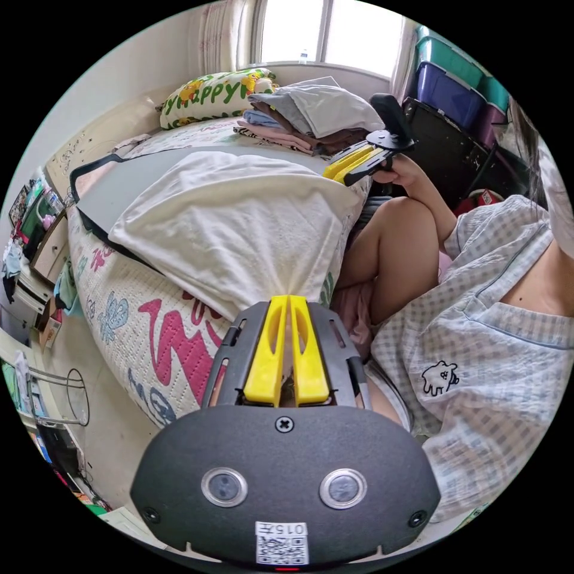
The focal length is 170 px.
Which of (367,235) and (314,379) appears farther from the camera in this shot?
(367,235)

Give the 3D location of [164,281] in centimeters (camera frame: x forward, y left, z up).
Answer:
(20.9, 18.8, 1.8)

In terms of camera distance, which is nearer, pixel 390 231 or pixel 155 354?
pixel 155 354

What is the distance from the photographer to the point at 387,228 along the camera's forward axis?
36.9 cm

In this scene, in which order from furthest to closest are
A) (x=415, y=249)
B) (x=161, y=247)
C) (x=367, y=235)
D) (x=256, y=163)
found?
(x=367, y=235) > (x=415, y=249) > (x=256, y=163) > (x=161, y=247)

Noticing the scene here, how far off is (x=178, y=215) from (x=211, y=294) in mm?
143

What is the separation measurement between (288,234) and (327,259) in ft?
0.203

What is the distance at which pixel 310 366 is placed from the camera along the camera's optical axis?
0.072 metres

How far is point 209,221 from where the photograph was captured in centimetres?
20.3

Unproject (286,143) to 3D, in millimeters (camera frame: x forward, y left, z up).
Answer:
(441, 12, 521)

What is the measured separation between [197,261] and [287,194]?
0.537ft

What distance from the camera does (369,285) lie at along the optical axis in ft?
1.776

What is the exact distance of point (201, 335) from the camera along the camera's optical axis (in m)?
0.172

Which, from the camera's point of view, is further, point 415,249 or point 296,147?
point 296,147

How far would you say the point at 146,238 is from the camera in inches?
7.94

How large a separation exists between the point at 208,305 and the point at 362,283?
0.512m

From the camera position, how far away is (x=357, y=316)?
515 mm

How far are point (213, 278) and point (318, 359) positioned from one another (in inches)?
6.24

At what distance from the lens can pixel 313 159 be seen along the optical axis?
16.31 inches

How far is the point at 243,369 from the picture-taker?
0.227ft

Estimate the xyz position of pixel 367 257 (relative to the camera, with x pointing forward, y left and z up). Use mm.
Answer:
(456, -228, 107)

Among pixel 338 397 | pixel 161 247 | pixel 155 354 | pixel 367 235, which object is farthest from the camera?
pixel 367 235

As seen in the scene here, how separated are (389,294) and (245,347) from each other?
0.454m
